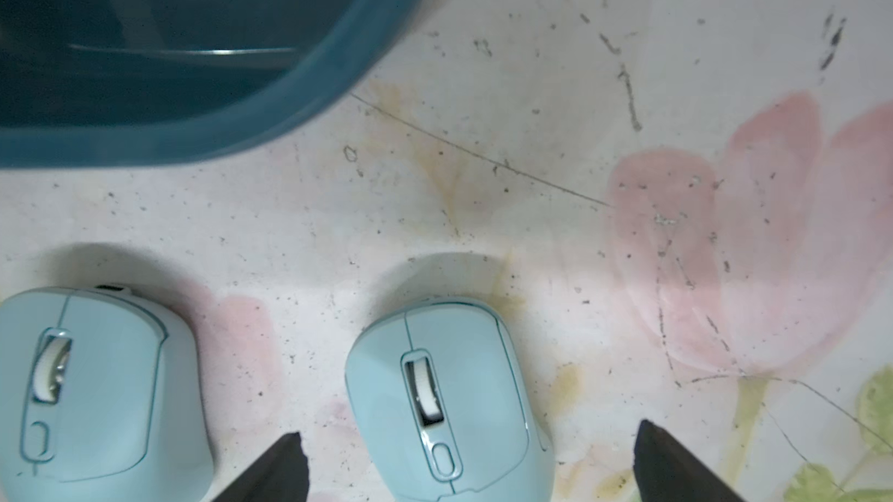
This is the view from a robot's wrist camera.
Q1. Is the blue mouse seen at (460, 449) less than 10mm from the gripper's fingertips?
[a] Yes
[b] No
A1. [b]

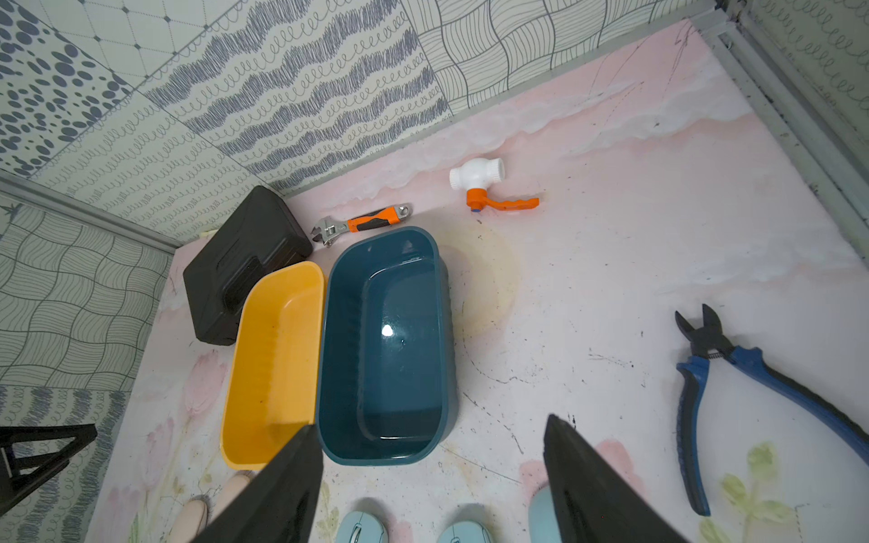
Q2. Is the dark blue bin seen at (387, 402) less than 700mm from the gripper's fingertips?
[a] No
[b] Yes
A2. [b]

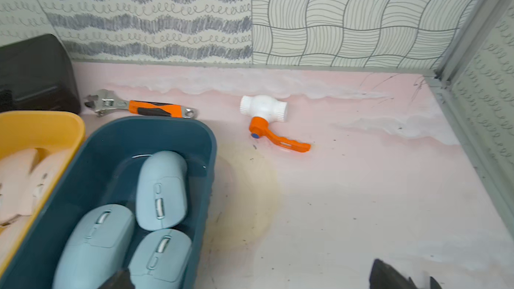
Q3. Is the dark blue bin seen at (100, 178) less than 500mm from the gripper's fingertips?
[a] Yes
[b] No
A3. [a]

